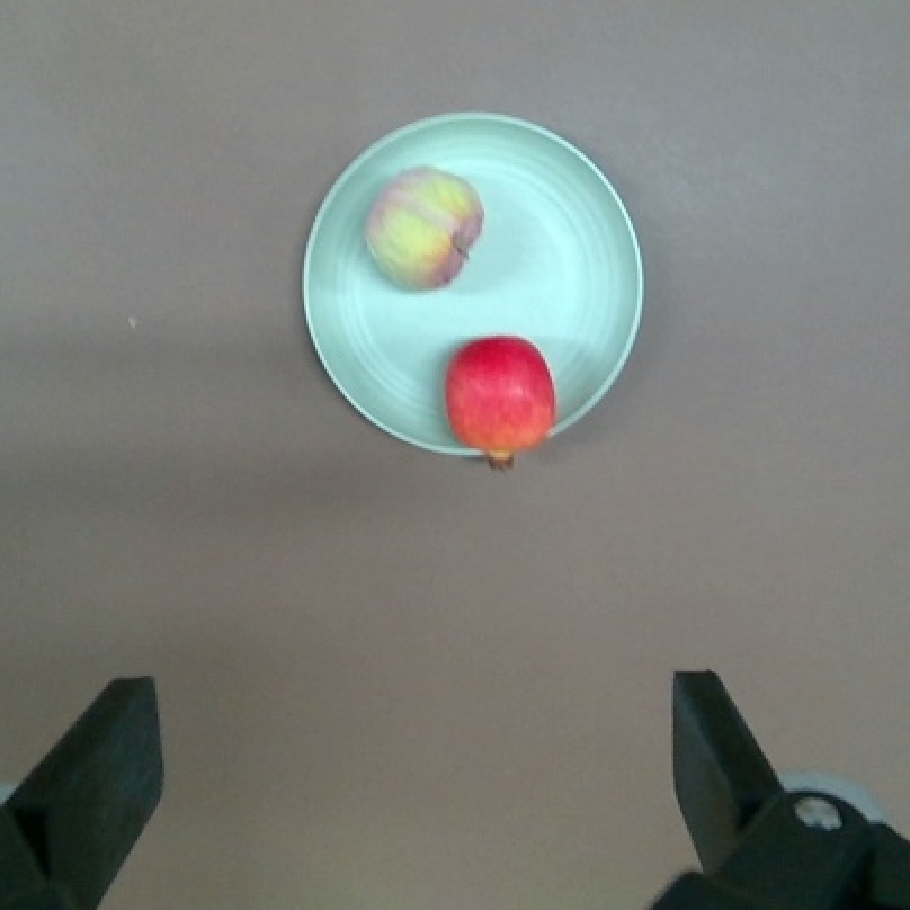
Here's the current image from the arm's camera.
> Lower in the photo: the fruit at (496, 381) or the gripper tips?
the gripper tips
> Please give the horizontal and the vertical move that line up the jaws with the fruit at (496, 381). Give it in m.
right 0.028 m, up 0.010 m
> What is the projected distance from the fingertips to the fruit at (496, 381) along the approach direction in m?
0.383 m
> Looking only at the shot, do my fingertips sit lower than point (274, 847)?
no
